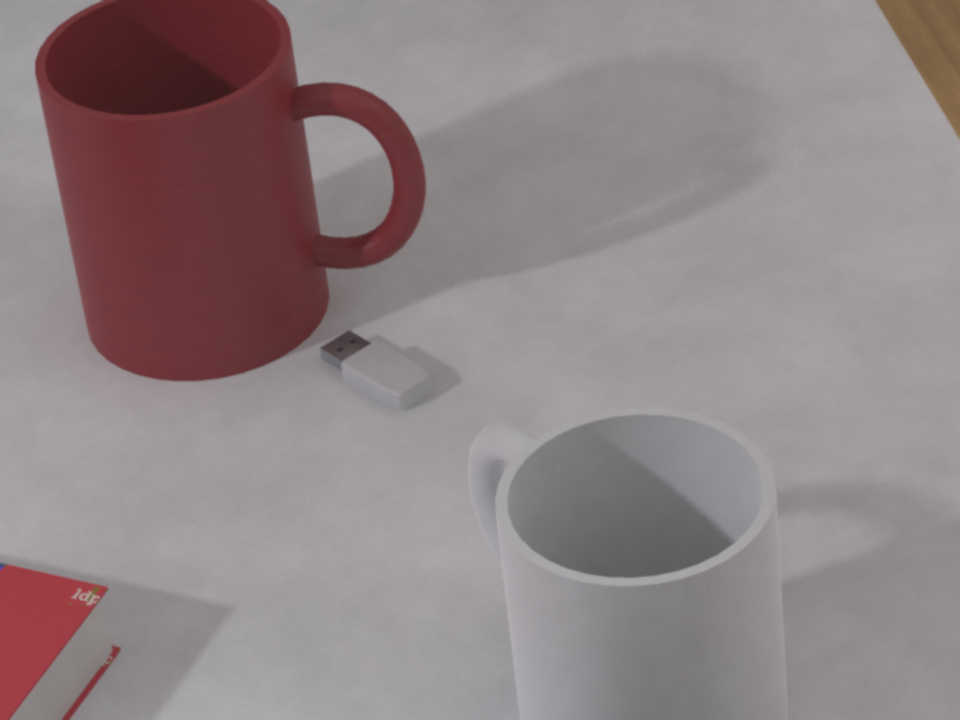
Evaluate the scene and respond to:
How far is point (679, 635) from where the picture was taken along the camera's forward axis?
0.82m

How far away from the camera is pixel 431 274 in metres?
1.05

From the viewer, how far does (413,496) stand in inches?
38.04

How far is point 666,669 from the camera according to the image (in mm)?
823

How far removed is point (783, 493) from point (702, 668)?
0.443 feet

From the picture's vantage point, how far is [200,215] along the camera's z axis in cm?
98.5

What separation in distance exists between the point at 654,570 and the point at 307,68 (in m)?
0.33

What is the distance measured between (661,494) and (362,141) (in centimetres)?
28.1

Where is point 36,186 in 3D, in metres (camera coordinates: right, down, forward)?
(-0.147, -0.058, 1.116)

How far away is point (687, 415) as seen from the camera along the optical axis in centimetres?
85.7

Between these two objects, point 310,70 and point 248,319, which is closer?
point 248,319

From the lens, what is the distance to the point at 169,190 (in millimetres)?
979

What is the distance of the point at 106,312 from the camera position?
3.340 ft

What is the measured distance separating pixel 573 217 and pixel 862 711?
24.8 cm

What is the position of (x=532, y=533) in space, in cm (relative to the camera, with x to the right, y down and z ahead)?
(1.3, 4.5, 86.3)

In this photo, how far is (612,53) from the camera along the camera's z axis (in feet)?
3.77

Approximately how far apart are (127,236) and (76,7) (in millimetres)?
237

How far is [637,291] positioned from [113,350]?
162 mm

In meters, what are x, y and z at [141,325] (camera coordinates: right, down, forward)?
(-0.102, -0.010, 1.012)
